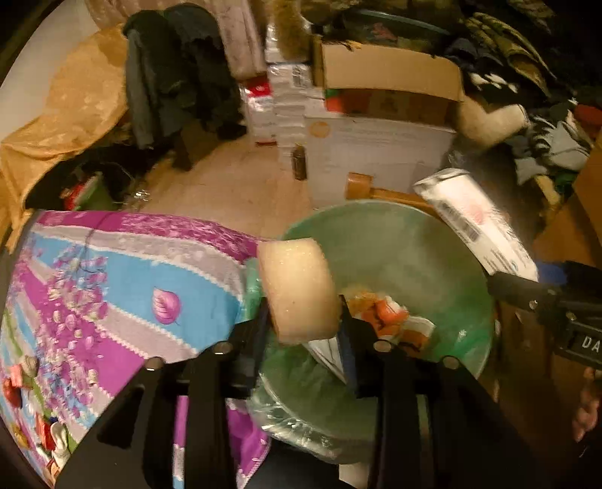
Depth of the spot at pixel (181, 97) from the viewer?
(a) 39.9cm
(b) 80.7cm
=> (b) 80.7cm
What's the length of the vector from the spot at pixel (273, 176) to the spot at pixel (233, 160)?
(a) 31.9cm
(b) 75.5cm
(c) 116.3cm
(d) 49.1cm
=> (a) 31.9cm
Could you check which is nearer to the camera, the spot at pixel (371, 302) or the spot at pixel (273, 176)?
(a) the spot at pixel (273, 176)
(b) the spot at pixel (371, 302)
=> (b) the spot at pixel (371, 302)
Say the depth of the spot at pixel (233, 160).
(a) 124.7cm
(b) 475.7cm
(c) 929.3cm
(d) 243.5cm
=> (a) 124.7cm
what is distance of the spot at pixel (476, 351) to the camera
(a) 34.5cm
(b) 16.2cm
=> (b) 16.2cm
